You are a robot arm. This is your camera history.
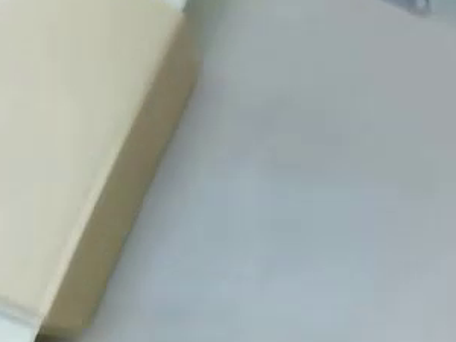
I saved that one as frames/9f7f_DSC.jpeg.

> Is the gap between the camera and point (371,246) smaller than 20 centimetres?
No
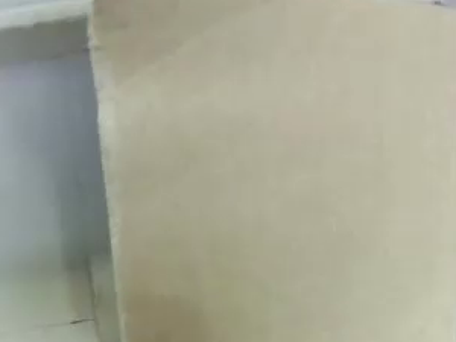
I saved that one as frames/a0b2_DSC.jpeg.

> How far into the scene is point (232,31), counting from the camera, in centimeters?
11.0 centimetres
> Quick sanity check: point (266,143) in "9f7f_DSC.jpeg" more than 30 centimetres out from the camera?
Yes
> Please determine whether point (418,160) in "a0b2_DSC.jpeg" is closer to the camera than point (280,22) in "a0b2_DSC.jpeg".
No
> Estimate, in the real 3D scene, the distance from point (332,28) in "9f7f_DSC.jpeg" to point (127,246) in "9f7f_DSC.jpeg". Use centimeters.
27.1 centimetres
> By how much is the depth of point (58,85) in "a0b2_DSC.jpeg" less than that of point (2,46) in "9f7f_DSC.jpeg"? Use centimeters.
10.7 centimetres
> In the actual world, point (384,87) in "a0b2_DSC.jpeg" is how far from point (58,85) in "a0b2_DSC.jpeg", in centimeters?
14.8 centimetres
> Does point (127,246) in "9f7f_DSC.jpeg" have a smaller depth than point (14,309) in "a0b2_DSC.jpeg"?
No
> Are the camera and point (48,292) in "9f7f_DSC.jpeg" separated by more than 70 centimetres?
No
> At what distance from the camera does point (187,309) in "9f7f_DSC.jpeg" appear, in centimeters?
42.2 centimetres
